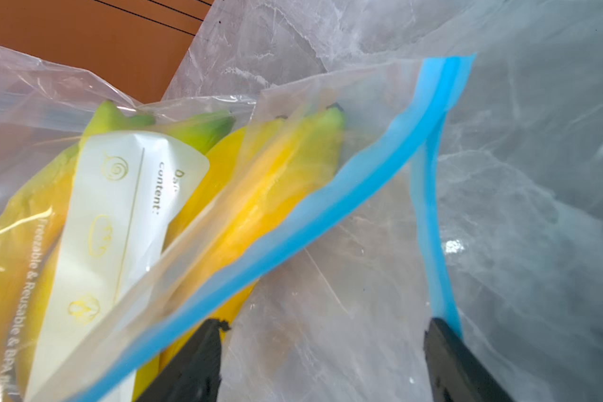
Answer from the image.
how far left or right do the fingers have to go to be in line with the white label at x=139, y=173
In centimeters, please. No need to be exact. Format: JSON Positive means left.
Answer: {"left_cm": 9}
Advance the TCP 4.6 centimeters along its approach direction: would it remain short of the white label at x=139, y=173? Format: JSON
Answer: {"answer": true}
